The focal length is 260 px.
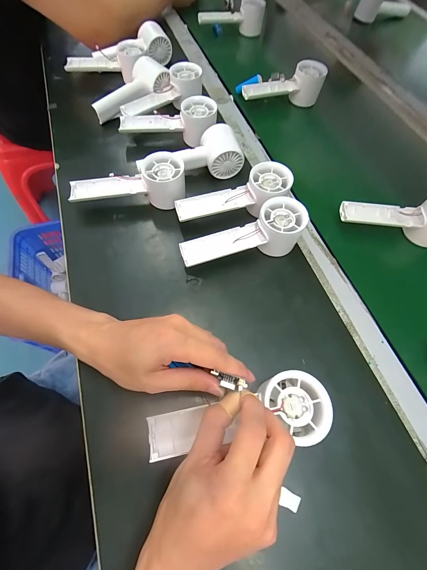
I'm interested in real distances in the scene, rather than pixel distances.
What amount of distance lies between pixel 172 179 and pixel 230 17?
0.591 meters

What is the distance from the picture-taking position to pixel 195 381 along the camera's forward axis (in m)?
0.224

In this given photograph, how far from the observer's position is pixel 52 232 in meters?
0.950

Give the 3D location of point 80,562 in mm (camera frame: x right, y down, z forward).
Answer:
(-158, 328, 315)

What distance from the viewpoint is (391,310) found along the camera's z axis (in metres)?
0.435

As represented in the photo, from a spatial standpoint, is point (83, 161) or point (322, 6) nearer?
point (83, 161)

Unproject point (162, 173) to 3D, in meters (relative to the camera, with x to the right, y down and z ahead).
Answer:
(-0.070, -0.153, 0.349)

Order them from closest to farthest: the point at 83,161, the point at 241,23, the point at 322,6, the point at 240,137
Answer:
1. the point at 83,161
2. the point at 240,137
3. the point at 241,23
4. the point at 322,6

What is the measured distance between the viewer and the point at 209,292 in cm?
32.5

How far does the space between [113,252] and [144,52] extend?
403 mm

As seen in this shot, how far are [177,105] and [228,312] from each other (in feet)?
1.338

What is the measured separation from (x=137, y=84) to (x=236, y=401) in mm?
529

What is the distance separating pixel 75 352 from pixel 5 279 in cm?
14.1

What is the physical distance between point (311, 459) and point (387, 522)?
0.248ft

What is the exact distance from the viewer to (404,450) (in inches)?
10.32

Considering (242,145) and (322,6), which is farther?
(322,6)

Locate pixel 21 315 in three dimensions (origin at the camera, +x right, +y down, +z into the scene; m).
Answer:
(-0.192, 0.030, 0.258)

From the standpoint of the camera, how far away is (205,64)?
0.546 m

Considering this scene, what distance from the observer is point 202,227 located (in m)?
0.383

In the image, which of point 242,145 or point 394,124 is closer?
point 242,145

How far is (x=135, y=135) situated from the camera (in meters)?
0.432

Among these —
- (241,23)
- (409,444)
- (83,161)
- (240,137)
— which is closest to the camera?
(409,444)

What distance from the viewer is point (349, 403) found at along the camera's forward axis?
27.8 cm
